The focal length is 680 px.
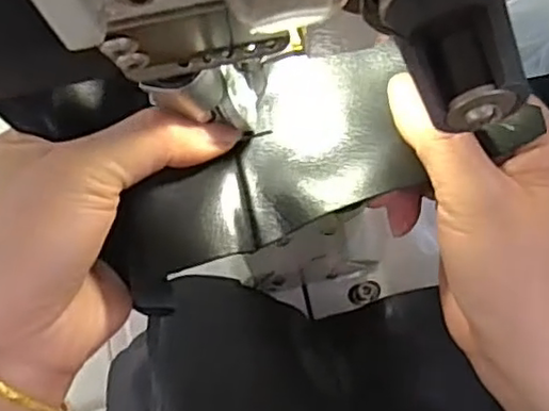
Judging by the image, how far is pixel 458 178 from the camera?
0.227 metres

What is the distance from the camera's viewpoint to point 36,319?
0.731 feet

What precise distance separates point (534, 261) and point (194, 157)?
4.74 inches

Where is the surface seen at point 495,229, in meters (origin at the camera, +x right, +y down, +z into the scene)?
(0.075, 0.008, 0.222)

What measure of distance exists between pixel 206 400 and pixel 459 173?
0.188 metres

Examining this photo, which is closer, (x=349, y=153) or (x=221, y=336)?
(x=349, y=153)

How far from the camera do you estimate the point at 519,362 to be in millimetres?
228

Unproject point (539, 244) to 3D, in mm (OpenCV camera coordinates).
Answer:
(91, 14, 222)

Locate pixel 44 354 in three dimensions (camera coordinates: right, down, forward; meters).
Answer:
(-0.067, 0.044, 0.227)

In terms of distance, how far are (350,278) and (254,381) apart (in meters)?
0.095

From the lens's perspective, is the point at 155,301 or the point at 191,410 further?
the point at 191,410

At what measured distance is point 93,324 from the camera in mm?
239

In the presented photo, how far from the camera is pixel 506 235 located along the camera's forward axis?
0.222m

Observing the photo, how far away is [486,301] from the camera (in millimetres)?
227

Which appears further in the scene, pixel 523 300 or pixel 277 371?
pixel 277 371

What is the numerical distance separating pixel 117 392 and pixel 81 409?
1.9cm

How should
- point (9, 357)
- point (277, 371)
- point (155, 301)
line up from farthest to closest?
point (277, 371) > point (155, 301) > point (9, 357)

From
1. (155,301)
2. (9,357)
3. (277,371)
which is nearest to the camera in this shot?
(9,357)

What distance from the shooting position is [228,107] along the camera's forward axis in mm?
230

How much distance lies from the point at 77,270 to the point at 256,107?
3.20 inches

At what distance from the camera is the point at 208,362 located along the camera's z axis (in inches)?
13.94

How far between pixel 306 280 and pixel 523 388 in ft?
0.626

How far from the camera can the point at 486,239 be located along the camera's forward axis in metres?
0.223
